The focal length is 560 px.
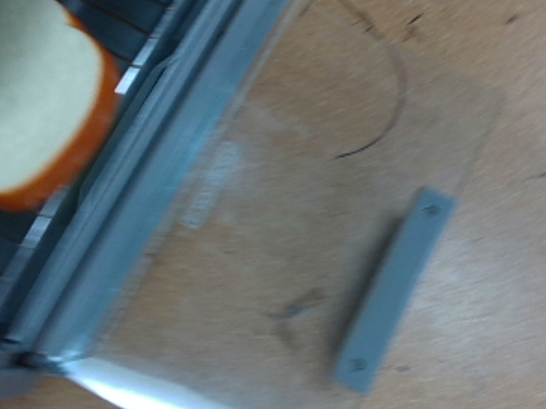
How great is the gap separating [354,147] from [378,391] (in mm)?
171

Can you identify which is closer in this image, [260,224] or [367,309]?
[367,309]

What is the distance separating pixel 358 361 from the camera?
0.324 meters

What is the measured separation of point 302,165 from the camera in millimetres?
415

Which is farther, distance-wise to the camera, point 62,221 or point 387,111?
point 387,111

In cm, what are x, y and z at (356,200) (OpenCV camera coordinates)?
(6.0, -0.3, 40.6)

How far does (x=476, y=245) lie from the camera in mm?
392

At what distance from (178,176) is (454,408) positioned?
0.232 meters

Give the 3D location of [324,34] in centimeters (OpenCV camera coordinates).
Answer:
(4.0, -13.1, 43.7)

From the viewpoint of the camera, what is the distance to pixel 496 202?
0.398 metres

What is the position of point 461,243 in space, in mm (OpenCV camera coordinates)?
(131, 27, 393)

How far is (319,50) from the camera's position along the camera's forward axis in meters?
0.435

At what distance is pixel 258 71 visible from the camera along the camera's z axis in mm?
434

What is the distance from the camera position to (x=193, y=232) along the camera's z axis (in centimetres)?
41.2

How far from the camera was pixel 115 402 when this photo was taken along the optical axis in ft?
1.281

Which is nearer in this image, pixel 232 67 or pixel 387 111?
pixel 232 67

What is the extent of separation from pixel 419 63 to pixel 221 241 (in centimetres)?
19.9

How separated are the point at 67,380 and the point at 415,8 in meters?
0.374

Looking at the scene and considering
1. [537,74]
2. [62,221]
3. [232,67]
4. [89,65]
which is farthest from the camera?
[537,74]

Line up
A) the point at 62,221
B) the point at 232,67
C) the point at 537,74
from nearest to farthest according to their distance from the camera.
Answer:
1. the point at 62,221
2. the point at 232,67
3. the point at 537,74

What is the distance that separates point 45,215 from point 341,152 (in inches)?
8.43

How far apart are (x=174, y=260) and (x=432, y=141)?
20.5cm

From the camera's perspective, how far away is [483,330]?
378mm
